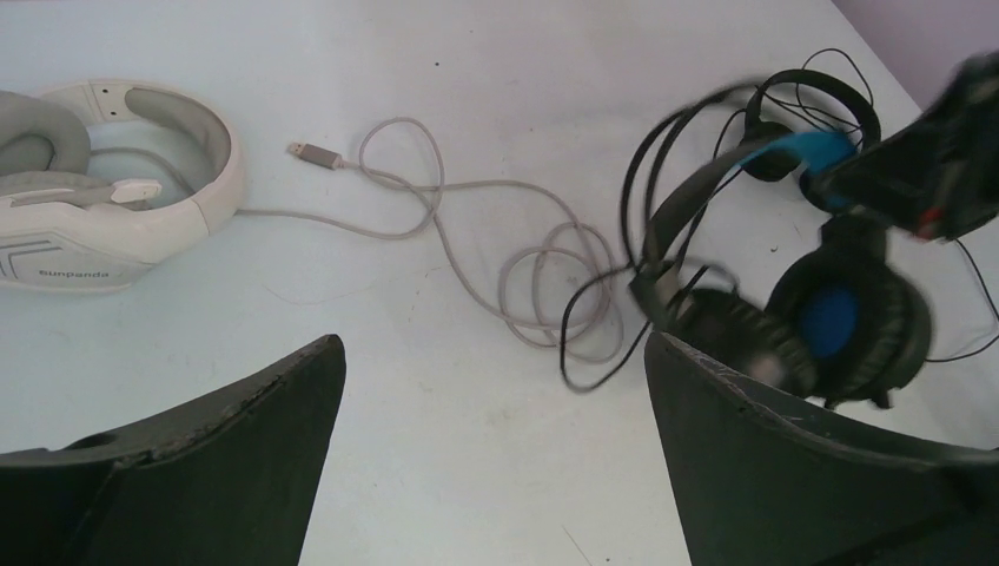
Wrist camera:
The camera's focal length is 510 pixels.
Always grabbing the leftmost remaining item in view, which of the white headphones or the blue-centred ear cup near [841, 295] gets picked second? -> the blue-centred ear cup
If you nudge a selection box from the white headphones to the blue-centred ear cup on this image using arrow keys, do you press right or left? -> right
